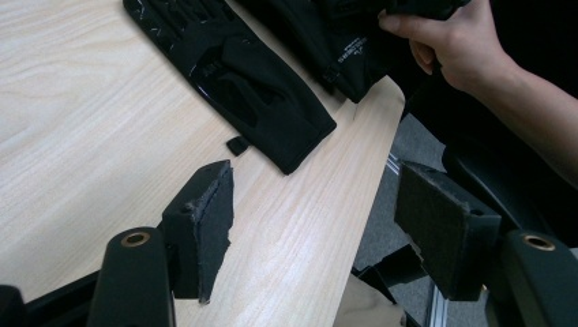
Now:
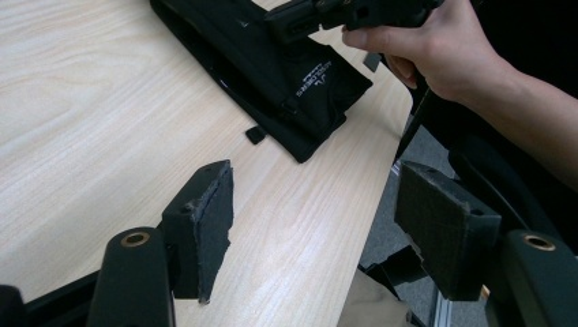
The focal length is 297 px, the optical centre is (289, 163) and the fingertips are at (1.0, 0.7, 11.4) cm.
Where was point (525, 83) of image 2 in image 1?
[524, 78]
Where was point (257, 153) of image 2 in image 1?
[239, 165]
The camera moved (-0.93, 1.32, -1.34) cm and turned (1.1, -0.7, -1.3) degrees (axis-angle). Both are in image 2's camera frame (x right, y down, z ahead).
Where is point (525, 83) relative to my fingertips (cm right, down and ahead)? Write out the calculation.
Match in image 1: (524, 78)
Lens distortion: small
Corrected for the turn = (524, 78) rotated by (-1.1, 0.7, 1.3) degrees = (531, 89)
Disparity in x = 531 - 525 = 6 px, too small to triangulate
Depth by eye ~ 23.8 cm
Right of the camera ~ 19.2 cm
Down from the camera ~ -6.5 cm
From the fingertips = (right, down, depth) - fingertips = (19.2, -6.5, 23.8) - (1.0, 0.7, 11.4) = (18.2, -7.2, 12.4) cm
If I closed now, would that point be between the fingertips? no
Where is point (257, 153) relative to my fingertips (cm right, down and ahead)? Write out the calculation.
Match in image 1: (239, 165)
Lens distortion: small
Corrected for the turn = (239, 165) rotated by (-1.1, 0.7, 1.3) degrees = (243, 170)
Disparity in y = 170 - 153 = 17 px
Pixels from centre = 170 - 163 = 7 px
Depth = (focal length * move down - pixels from centre * move ahead) / disparity = (297 * 1.32 - 7 * (-1.34)) / 17 = (392.04 - (-9.38)) / 17 = 401.42 / 17 = 23.6 cm
Right of the camera = (x - centre x) * depth / focal length = (257 - 289) * 23.6 / 297 = -2.5 cm
Down from the camera = (y - centre y) * depth / focal length = (153 - 163) * 23.6 / 297 = -0.8 cm
From the fingertips = (right, down, depth) - fingertips = (-2.5, -0.8, 23.6) - (1.0, 0.7, 11.4) = (-3.5, -1.5, 12.2) cm
If I closed now, would that point be between the fingertips? no
